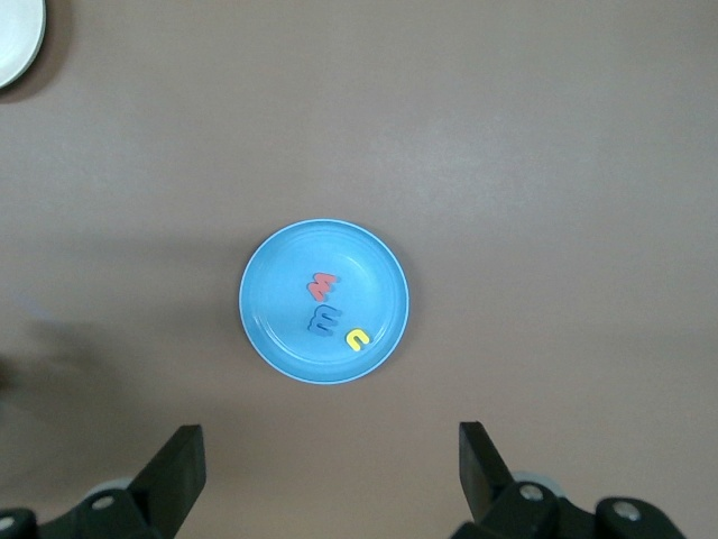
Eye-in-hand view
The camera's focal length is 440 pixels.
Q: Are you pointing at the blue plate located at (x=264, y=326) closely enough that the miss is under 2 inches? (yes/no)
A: No.
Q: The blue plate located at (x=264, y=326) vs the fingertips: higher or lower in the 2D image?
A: Higher.
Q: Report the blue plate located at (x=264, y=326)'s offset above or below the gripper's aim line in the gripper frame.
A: Down by 1.9 inches.
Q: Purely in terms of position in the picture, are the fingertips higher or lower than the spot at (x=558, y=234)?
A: Lower.
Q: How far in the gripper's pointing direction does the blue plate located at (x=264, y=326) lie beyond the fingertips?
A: About 14.1 inches.
